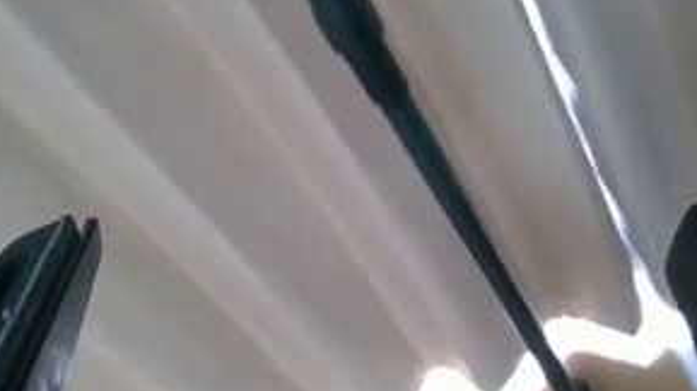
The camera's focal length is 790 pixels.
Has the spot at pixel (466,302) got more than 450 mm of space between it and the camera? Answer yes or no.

yes

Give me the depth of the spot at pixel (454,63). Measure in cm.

In this image, the depth of the spot at pixel (454,63) is roughly 83.4 cm.

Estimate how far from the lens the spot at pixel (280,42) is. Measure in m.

The distance between the lens and the spot at pixel (280,42) is 0.759 m.

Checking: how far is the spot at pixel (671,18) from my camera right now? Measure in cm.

Looking through the camera, the spot at pixel (671,18) is about 81.5 cm away.

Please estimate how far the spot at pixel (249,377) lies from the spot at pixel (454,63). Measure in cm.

The direct distance between the spot at pixel (249,377) and the spot at pixel (454,63) works out to 56.7 cm.

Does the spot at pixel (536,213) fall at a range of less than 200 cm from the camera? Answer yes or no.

yes

